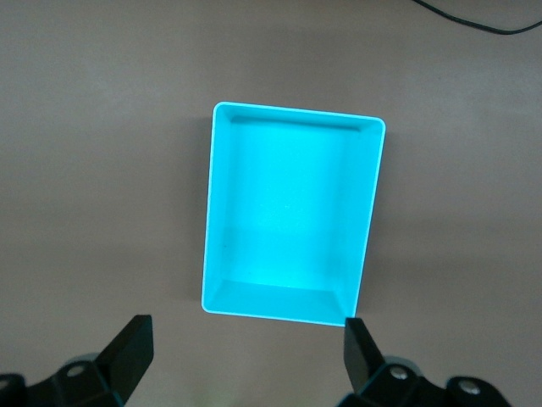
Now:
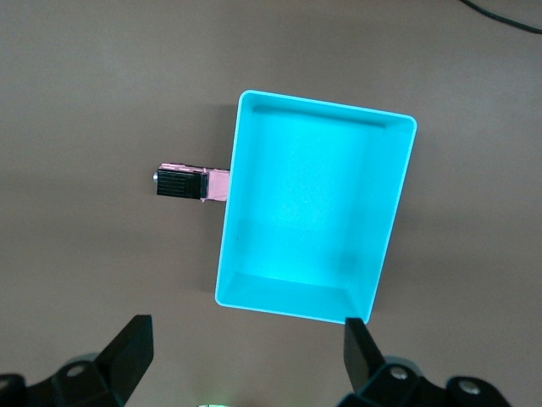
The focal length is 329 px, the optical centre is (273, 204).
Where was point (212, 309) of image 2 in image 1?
[202, 317]
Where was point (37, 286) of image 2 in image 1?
[33, 301]
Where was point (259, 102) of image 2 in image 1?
[236, 113]
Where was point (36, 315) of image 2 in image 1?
[33, 331]
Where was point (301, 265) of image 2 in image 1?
[287, 270]
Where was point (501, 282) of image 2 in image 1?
[488, 278]
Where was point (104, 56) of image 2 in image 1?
[88, 77]
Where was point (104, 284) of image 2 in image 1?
[98, 297]
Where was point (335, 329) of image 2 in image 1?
[326, 332]
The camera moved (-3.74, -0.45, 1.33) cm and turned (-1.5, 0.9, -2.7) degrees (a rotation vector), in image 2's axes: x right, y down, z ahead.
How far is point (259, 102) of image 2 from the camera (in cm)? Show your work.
Match in image 1: (236, 113)
Lens distortion: small
With the camera's turn undone = (236, 113) rotated by (1.5, -0.9, 2.7) degrees = (235, 102)
Disparity in x = 235 - 259 = -24 px
Pixels from centre = 235 - 273 = -38 px
Depth = (focal length * move right - pixels from centre * move ahead) / disparity = (329 * (-3.74) - (-38) * 1.33) / (-24) = (-1230.46 - (-50.54)) / (-24) = -1179.92 / (-24) = 49.2 cm
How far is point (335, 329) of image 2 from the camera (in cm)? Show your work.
Match in image 1: (326, 332)
Lens distortion: small
With the camera's turn undone = (326, 332) rotated by (1.5, -0.9, 2.7) degrees = (314, 324)
Disparity in x = 314 - 335 = -21 px
Pixels from centre = 314 - 273 = 41 px
Depth = (focal length * move right - pixels from centre * move ahead) / disparity = (329 * (-3.74) - 41 * 1.33) / (-21) = (-1230.46 - 54.53) / (-21) = -1284.99 / (-21) = 61.2 cm
